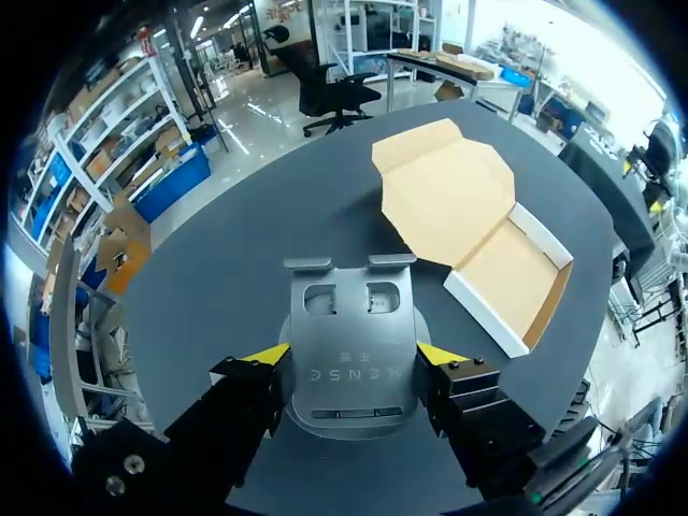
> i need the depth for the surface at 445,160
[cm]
Roughly 28.3 cm
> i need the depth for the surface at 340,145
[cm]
Roughly 43.9 cm
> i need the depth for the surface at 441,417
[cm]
Roughly 6.6 cm
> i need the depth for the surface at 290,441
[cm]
Roughly 20.1 cm
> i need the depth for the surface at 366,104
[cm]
Roughly 199.1 cm
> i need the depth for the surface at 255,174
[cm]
Roughly 41.3 cm
